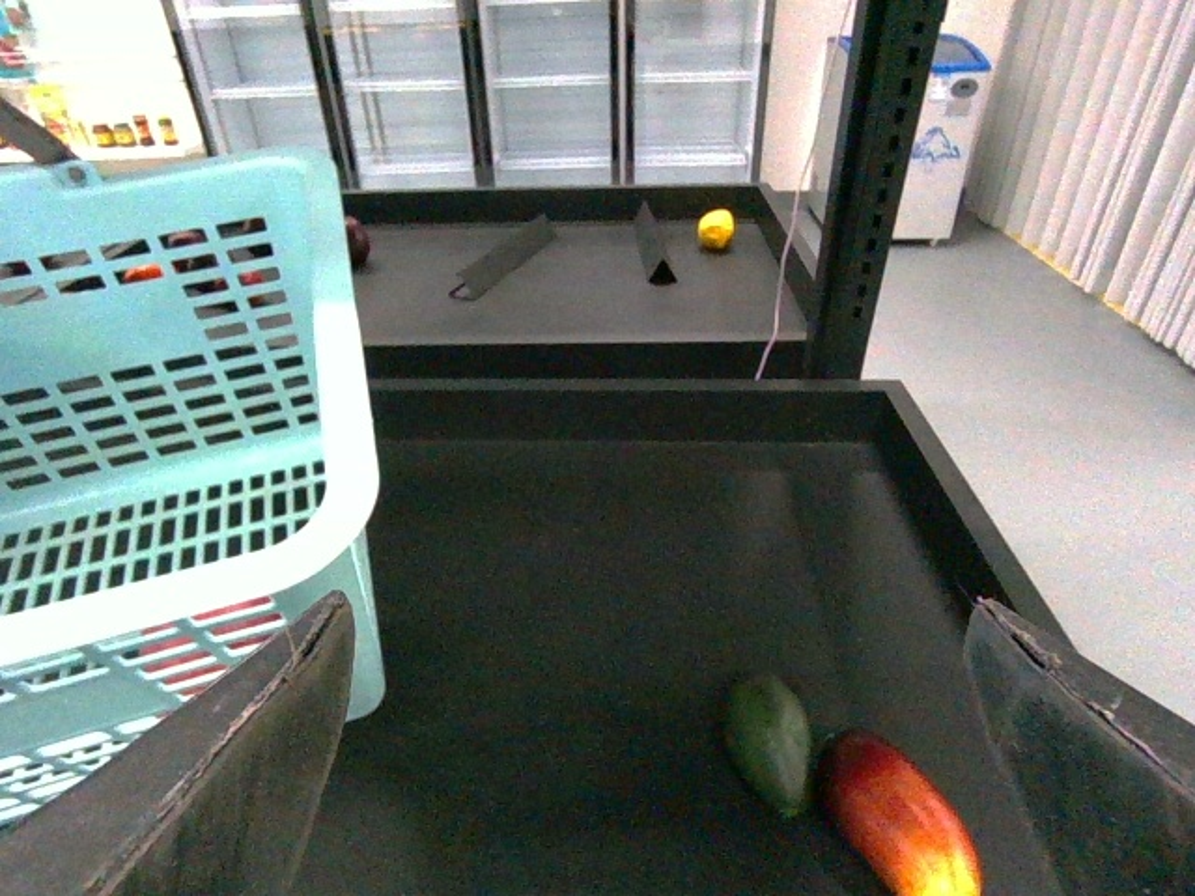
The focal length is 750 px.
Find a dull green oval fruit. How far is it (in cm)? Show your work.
Position in the image: (770, 742)
Edges: (756, 676), (783, 816)
Size in the image = √((783 − 756)² + (816 − 676)²) = 143 px
Physical size ≈ 9.0 cm
Distance = focal length × physical size / size in the image = 750 × 9.0 / 143 = 47.2 cm
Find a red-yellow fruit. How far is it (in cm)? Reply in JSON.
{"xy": [899, 816], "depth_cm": 43.0}
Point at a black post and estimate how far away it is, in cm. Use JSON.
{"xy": [867, 170], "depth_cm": 71.7}
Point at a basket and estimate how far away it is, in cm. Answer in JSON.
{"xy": [185, 428], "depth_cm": 47.4}
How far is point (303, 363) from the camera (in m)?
0.465
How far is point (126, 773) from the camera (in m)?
0.066
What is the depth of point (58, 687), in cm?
24.1
